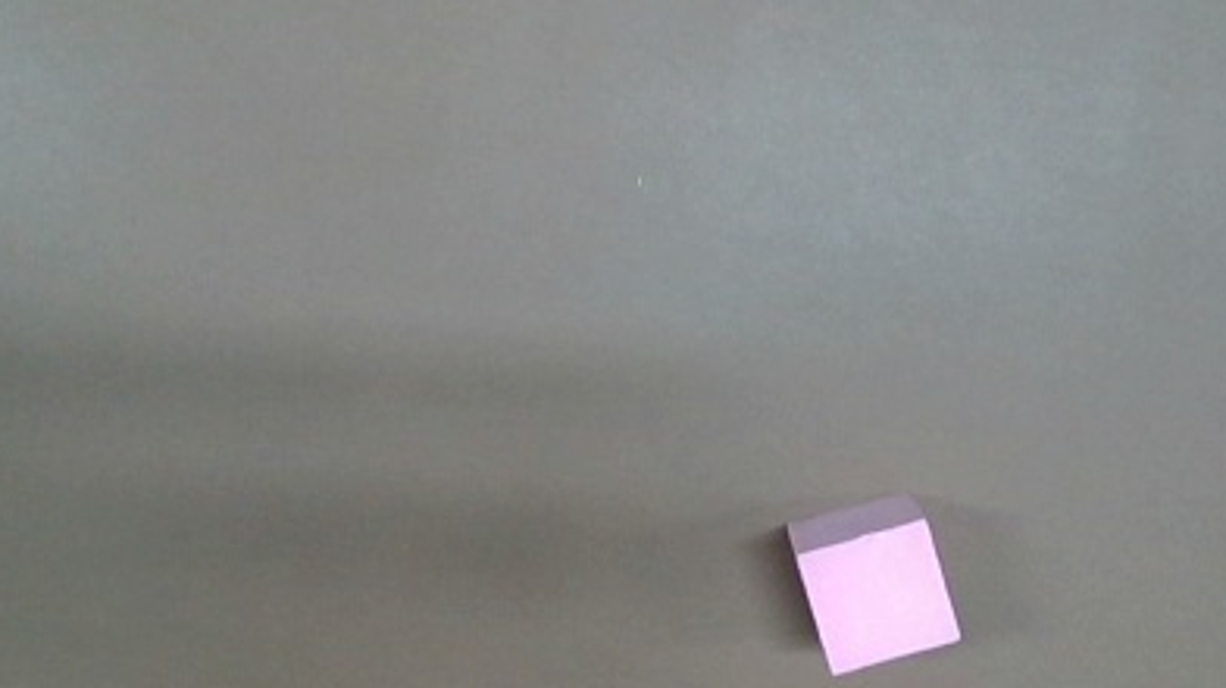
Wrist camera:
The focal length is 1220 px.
> Would shoving the loose pink cube at (874, 589) leftward bring it closer to the middle of the picture?
yes
> Is a rightward sweep from the image centre the one that risks meeting the loose pink cube at (874, 589)?
yes
